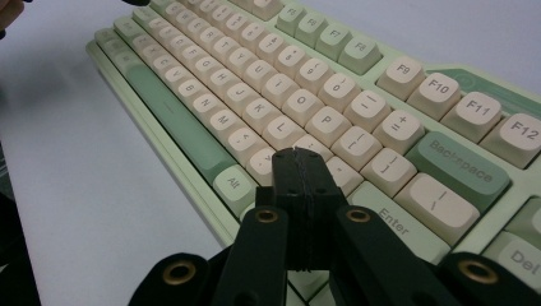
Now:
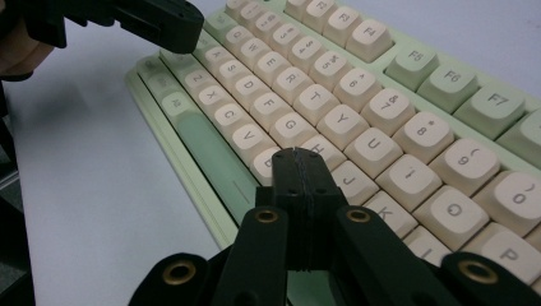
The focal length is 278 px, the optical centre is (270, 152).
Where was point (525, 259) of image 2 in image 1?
[334, 119]
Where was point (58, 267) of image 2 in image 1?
[35, 186]
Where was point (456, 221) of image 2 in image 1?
[300, 105]
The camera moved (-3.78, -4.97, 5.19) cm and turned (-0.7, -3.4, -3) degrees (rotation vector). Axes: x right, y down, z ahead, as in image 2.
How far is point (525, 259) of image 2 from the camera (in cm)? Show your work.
Same point in image 1: (334, 119)
Lens distortion: small
With the camera's turn undone = (334, 119) rotated by (0.7, 3.4, 3) degrees = (354, 119)
Disparity in x = 354 − 525 = -171 px
Pixels from centre = 354 − 270 = 84 px
Depth = (focal length × move right − pixels from centre × move ahead) ÷ disparity = (278 × (-3.78) − 84 × 5.19) ÷ (-171) = (-1050.84 − 435.96) ÷ (-171) = -1486.8 ÷ (-171) = 8.7 cm
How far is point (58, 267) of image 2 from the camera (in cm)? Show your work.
Same point in image 1: (35, 186)
Lens distortion: small
With the camera's turn undone = (35, 186) rotated by (0.7, 3.4, 3) degrees = (61, 170)
Disparity in y = 170 − 267 = -97 px
Pixels from centre = 170 − 152 = 18 px
Depth = (focal length × move down − pixels from centre × move ahead) ÷ disparity = (278 × (-4.97) − 18 × 5.19) ÷ (-97) = (-1381.66 − 93.42) ÷ (-97) = -1475.08 ÷ (-97) = 15.2 cm
